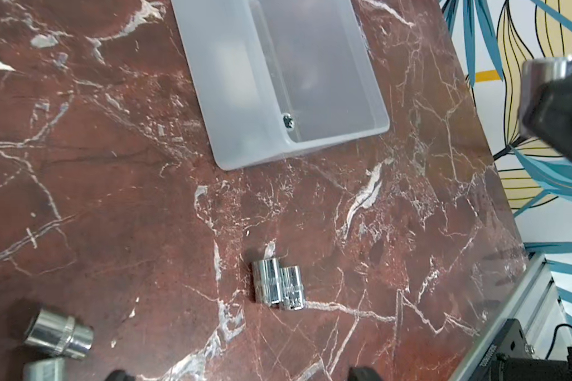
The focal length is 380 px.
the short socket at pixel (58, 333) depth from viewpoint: 15.6cm
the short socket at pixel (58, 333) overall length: 2.6cm
